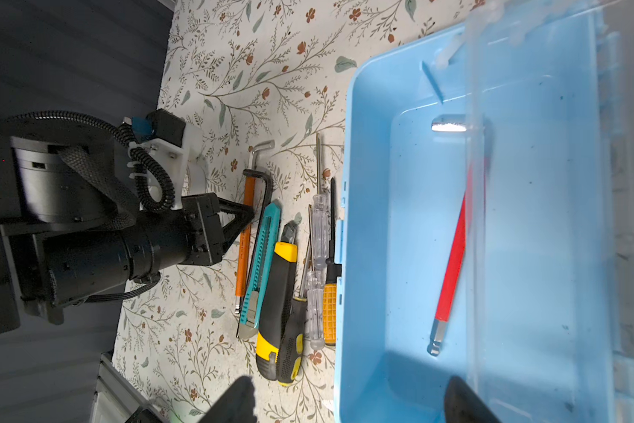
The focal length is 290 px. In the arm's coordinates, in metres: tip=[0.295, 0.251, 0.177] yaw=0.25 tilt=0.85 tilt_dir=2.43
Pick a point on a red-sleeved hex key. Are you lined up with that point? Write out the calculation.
Red-sleeved hex key: pixel (451, 263)
Spot straight below the gripper: (457, 332)
Error right in the image ≈ 0.000 m
Error up in the image ≈ 0.051 m
Image right, in the arm's axes = (cos(yaw), sin(yaw)) = (cos(0.25), sin(0.25)) = (0.969, 0.247)
Image up, in the arm's axes = (-sin(yaw), cos(yaw)) = (-0.247, 0.969)
Move = error right × image right + error up × image up = 0.000 × (0.969, 0.247) + 0.051 × (-0.247, 0.969) = (-0.013, 0.049) m
Target = tip + move = (0.295, 0.251) + (-0.013, 0.049) = (0.282, 0.300) m
Length of the move = √((-0.013)² + 0.049²) = 0.051 m
Lined up (within 0.02 m)? 0.051 ≥ 0.02, so no
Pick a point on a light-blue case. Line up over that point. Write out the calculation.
Light-blue case: pixel (366, 245)
Spot straight below the gripper: (457, 332)
Error right in the image ≈ -0.058 m
Error up in the image ≈ 0.064 m
Image right, in the arm's axes = (cos(yaw), sin(yaw)) = (cos(0.25), sin(0.25)) = (0.969, 0.247)
Image up, in the arm's axes = (-sin(yaw), cos(yaw)) = (-0.247, 0.969)
Move = error right × image right + error up × image up = -0.058 × (0.969, 0.247) + 0.064 × (-0.247, 0.969) = (-0.072, 0.048) m
Target = tip + move = (0.295, 0.251) + (-0.072, 0.048) = (0.223, 0.299) m
Length of the move = √((-0.072)² + 0.048²) = 0.087 m
Already lined up (within 0.02 m)? 0.087 ≥ 0.02, so no
